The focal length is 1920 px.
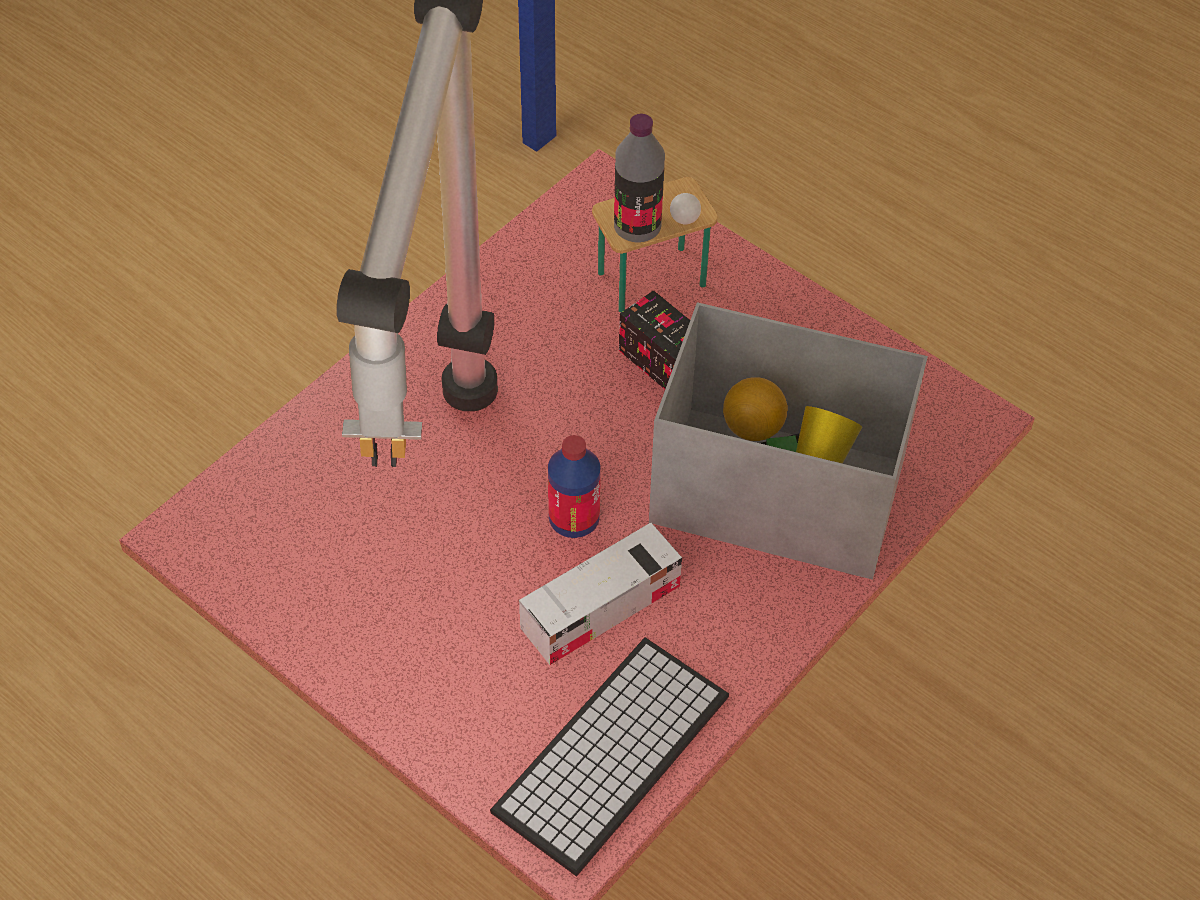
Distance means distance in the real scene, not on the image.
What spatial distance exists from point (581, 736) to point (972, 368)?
5.237 ft

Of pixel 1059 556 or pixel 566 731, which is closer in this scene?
pixel 566 731

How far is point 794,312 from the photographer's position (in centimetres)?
273.8

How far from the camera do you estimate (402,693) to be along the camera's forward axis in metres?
2.362

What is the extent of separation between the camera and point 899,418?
251.1 cm

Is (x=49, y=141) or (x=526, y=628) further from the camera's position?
(x=49, y=141)

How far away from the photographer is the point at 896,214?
3.880 meters

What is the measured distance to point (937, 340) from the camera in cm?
368.3

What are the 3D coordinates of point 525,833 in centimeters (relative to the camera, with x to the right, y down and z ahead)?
(-8.7, 44.7, 223.7)

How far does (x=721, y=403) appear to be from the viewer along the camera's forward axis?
2597mm

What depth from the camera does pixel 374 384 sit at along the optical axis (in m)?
2.092

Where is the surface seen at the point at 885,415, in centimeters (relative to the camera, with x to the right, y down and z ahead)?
(37.4, -4.5, 251.5)

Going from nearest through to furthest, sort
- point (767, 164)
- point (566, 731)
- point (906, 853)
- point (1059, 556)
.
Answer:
point (566, 731) < point (906, 853) < point (1059, 556) < point (767, 164)

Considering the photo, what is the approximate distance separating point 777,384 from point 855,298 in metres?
1.260

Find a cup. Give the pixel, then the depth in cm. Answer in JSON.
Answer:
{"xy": [826, 435], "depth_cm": 240.2}

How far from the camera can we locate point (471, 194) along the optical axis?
2330 millimetres

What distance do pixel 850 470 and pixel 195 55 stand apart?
92.51 inches

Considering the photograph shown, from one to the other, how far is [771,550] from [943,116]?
184.6 centimetres

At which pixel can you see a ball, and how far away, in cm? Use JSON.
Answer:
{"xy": [685, 208], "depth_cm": 261.7}
